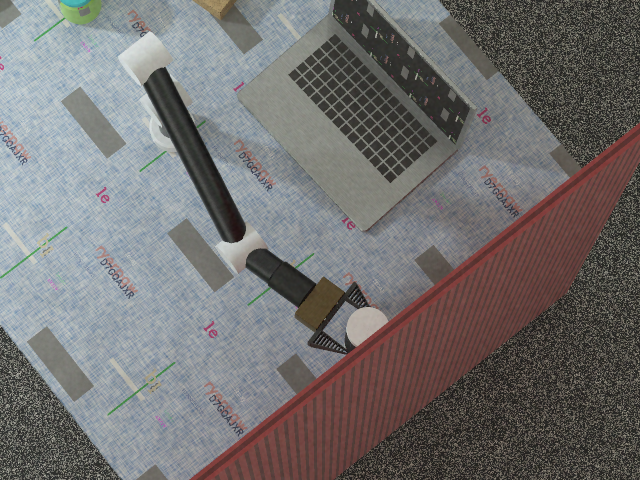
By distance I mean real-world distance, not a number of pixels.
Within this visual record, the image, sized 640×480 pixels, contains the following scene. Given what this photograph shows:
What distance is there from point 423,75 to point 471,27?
3.482 ft

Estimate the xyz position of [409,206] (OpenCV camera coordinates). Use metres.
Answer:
(0.155, -0.058, 3.866)

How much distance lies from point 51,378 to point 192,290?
0.926ft

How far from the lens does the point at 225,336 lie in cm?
381.6

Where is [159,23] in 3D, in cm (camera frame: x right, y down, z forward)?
(-28.2, -38.1, 393.7)

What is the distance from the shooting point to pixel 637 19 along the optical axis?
15.737ft

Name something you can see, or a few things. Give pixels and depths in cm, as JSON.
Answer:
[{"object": "laptop", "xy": [361, 110], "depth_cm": 389.0}]

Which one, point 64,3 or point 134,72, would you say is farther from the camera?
point 64,3

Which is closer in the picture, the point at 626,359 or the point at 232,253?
the point at 232,253

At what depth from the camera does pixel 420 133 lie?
3.881 m

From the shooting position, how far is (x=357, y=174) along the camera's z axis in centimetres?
386.6

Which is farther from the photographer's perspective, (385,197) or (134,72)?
(385,197)

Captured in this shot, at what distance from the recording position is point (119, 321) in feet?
12.540

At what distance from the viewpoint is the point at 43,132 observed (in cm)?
389.4

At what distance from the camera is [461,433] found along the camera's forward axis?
181.24 inches

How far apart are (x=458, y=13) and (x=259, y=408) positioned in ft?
4.370

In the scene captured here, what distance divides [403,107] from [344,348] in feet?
1.591

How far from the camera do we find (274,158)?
388.4 cm
